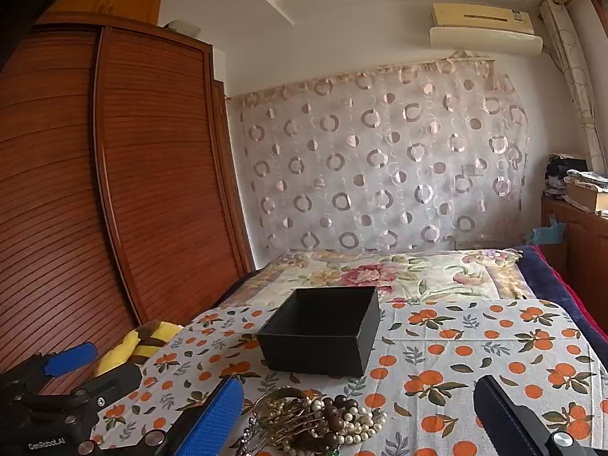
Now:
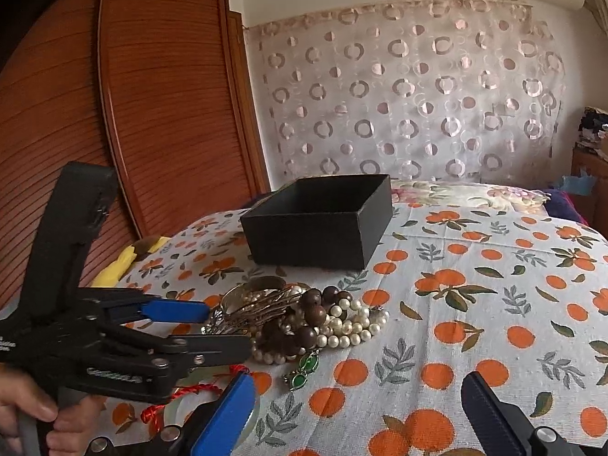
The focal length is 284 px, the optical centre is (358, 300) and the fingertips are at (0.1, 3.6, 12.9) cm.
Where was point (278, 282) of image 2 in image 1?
[297, 392]
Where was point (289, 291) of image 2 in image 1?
[311, 405]
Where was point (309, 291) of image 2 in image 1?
[327, 405]
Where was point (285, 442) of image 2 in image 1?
out of view
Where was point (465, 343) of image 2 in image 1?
[444, 431]
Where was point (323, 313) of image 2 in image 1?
[341, 422]
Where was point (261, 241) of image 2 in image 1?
[276, 356]
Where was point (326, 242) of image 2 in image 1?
[331, 357]
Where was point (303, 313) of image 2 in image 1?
[326, 422]
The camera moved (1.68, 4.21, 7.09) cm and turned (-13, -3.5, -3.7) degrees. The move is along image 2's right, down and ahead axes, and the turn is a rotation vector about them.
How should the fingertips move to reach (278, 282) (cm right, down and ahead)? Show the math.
Match in image 1: (297, 392)
Lens distortion: too large to triangulate
Depth by eye ≈ 23.2 cm
Right of the camera ≈ -6.7 cm
Down from the camera ≈ -1.5 cm
From the fingertips = (right, down, depth) − fingertips = (-6.7, -1.5, 23.2) − (0.1, 3.6, 12.9) = (-6.8, -5.1, 10.3) cm
Is that point where the fingertips would close? no
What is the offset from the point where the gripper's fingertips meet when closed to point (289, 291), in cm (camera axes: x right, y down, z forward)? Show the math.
Match in image 1: (311, 405)
Lens distortion: too large to triangulate
Depth by eye ≈ 19.3 cm
Right of the camera = (x − centre x) × depth / focal length = (289 − 358) × 19.3 / 284 = -4.7 cm
Down from the camera = (y − centre y) × depth / focal length = (291 − 300) × 19.3 / 284 = -0.6 cm
From the fingertips = (right, down, depth) − fingertips = (-4.7, -0.6, 19.3) − (0.1, 3.6, 12.9) = (-4.8, -4.2, 6.4) cm
Is that point where the fingertips would close? no
